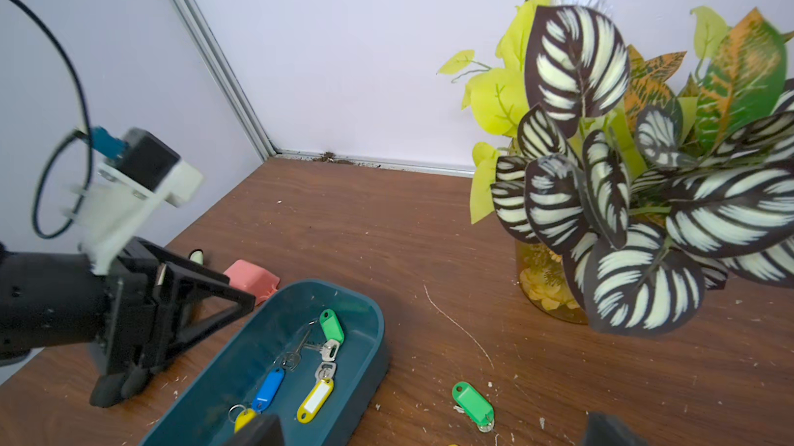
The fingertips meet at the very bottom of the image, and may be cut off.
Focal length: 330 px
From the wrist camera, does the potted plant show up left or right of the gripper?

Right.

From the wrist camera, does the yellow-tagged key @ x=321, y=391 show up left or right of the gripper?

Left.

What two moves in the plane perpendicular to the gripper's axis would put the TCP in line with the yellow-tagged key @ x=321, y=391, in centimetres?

Left by 11.6 cm and down by 21.7 cm.

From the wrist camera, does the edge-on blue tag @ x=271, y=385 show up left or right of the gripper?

Left.

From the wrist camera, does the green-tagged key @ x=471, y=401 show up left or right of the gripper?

Right.

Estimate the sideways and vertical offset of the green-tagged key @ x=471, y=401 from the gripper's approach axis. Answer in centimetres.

Right by 5.0 cm and down by 19.6 cm.

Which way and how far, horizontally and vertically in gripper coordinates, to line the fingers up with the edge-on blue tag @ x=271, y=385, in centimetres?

Left by 17.9 cm and down by 22.3 cm.

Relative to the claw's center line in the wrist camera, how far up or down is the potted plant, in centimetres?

Up by 3.5 cm.

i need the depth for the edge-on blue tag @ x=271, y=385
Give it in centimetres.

39.0 cm.

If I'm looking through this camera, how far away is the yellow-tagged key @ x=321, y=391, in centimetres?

37.6 cm.

